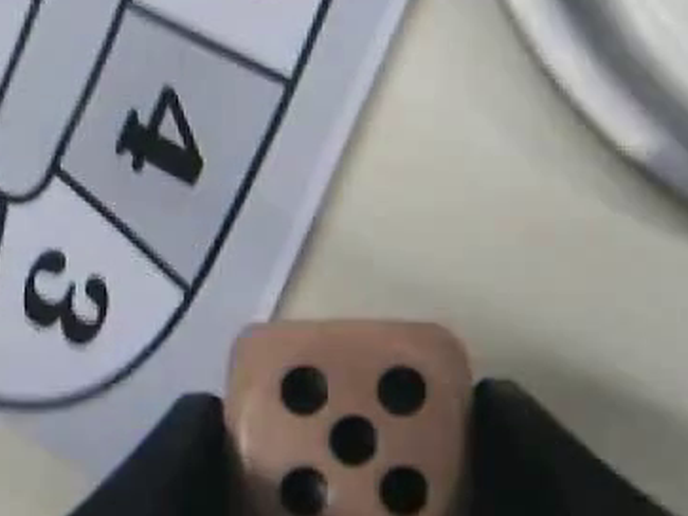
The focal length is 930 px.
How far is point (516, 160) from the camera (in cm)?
19.0
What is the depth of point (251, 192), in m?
0.20
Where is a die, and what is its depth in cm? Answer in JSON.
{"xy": [344, 410], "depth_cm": 10.9}
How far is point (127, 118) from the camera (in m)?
0.21
